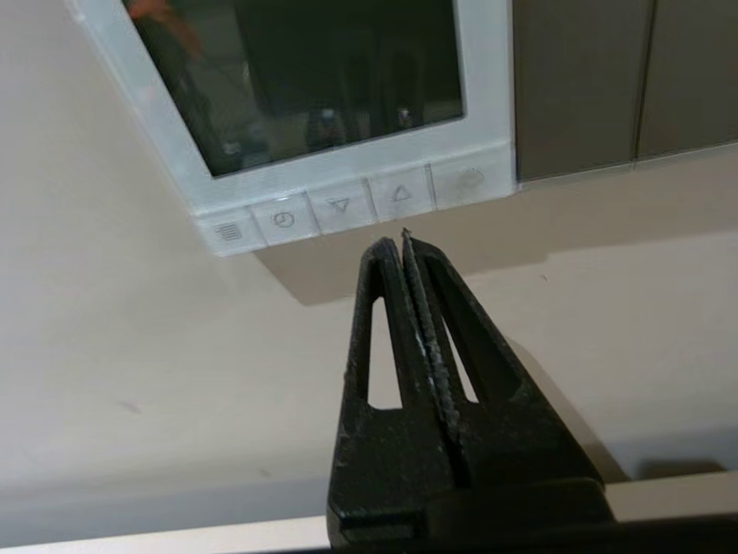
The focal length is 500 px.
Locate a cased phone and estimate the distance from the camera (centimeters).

I can't answer that: there isn't a cased phone in the photo.

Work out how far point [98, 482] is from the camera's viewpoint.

Depth: 27.4 cm.

